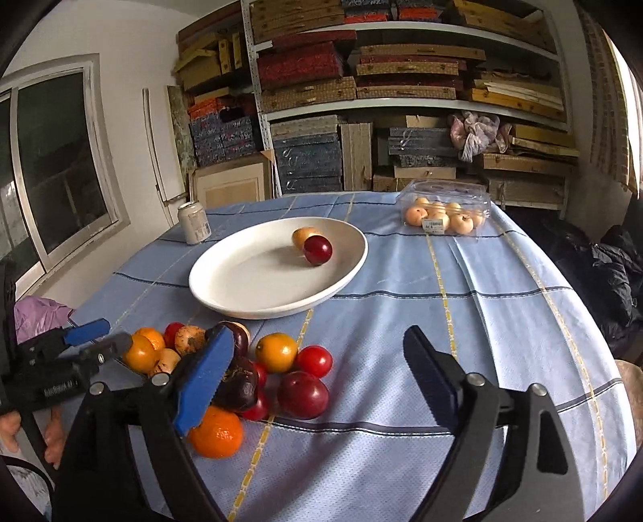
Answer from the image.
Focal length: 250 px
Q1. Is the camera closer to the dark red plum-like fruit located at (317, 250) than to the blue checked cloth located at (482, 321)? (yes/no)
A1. no

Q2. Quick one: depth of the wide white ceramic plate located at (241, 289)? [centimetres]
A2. 32.9 cm

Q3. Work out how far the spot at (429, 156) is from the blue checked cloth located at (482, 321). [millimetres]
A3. 1178 mm

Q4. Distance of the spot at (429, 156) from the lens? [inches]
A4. 44.3 in

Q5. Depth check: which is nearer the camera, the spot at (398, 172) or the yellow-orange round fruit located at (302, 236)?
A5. the yellow-orange round fruit located at (302, 236)

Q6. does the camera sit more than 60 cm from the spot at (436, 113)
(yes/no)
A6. yes

